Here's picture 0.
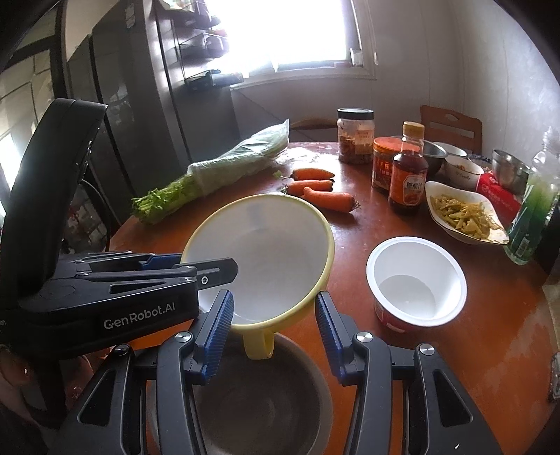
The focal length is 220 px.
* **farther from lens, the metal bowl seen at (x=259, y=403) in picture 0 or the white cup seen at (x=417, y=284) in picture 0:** The white cup.
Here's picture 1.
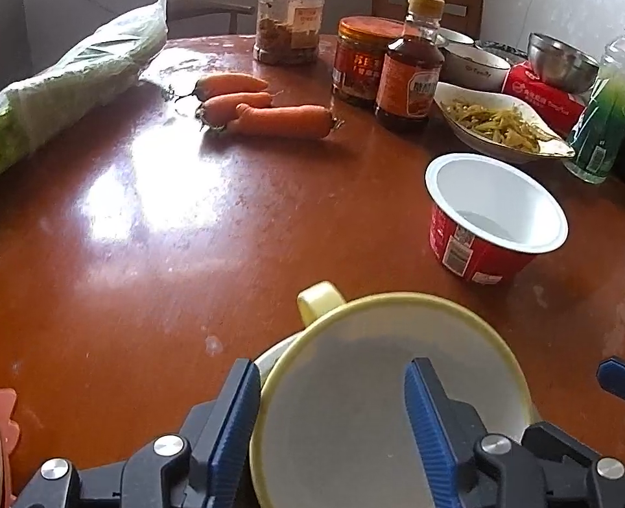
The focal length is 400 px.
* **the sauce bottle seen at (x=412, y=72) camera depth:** 36.2 centimeters.
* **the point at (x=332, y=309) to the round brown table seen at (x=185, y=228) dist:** 16.9 centimeters.
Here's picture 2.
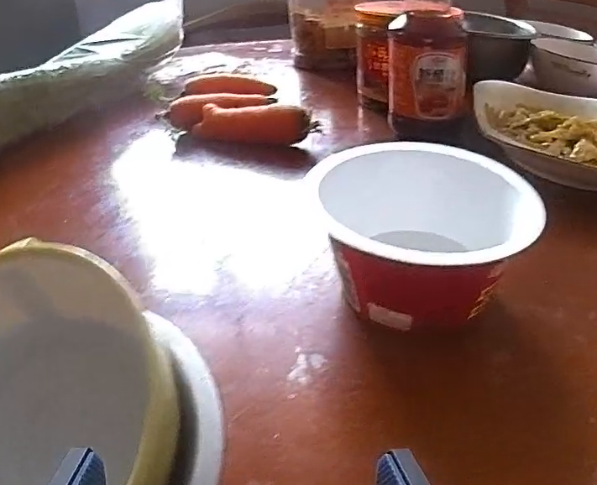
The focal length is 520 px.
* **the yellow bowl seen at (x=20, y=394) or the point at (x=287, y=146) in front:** The yellow bowl seen at (x=20, y=394).
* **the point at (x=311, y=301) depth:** 25.0 centimeters.
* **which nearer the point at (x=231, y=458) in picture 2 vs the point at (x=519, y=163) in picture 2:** The point at (x=231, y=458) in picture 2.
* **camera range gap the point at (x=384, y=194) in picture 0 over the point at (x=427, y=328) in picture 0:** 20.2 centimeters.
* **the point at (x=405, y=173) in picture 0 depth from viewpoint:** 27.8 centimeters.
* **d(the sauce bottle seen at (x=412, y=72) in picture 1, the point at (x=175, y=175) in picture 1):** 24.7 centimeters.
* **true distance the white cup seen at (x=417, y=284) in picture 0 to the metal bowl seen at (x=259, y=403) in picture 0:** 20.8 centimeters.
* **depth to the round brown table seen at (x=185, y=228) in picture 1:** 27.6 centimeters.
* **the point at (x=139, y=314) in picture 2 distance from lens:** 13.9 centimeters.
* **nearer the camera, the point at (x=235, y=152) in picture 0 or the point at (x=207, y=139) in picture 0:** The point at (x=235, y=152) in picture 0.
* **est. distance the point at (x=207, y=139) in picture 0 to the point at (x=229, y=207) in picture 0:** 104.4 centimeters.
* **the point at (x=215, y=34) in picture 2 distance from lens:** 132.0 centimeters.
